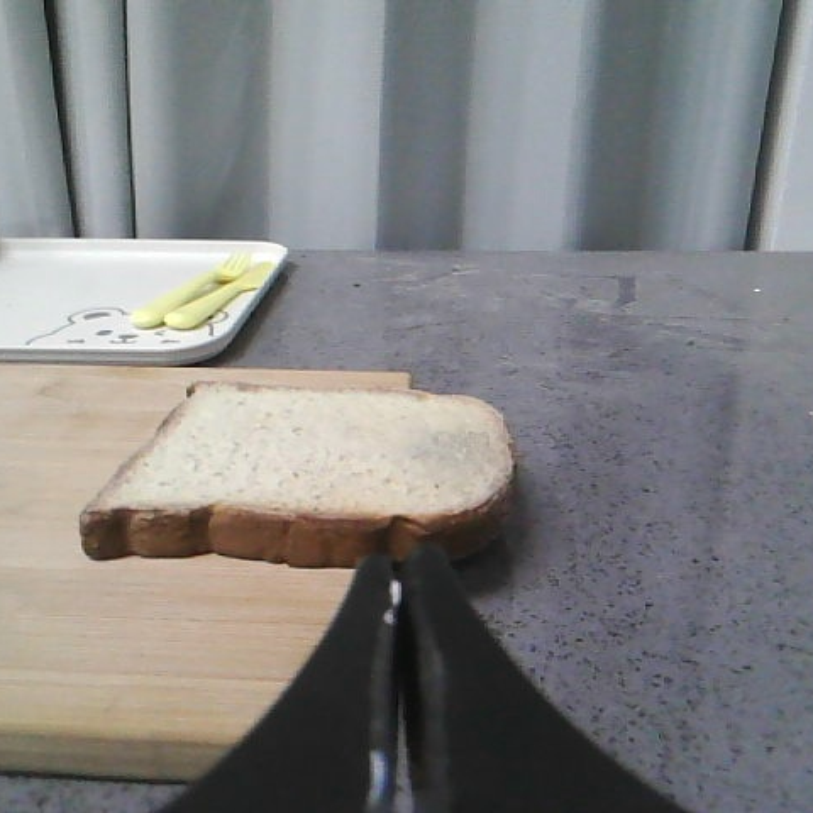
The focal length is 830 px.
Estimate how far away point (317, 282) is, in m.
0.654
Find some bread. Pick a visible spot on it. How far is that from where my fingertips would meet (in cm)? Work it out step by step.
Where the fingertips would meet: at (413, 616), depth ≈ 11.7 cm
Bread: at (305, 478), depth ≈ 29.0 cm
Ahead = object depth - fingertip depth = 29.0 - 11.7 = 17.3 cm
Right of the fingertips ≈ -3.3 cm
Down from the fingertips ≈ 0.0 cm
Total distance = √(ahead² + right² + down²) = √(17.3² + (-3.3)² + 0.0²) = 17.6 cm
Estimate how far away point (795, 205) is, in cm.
70.7
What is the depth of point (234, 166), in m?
0.779
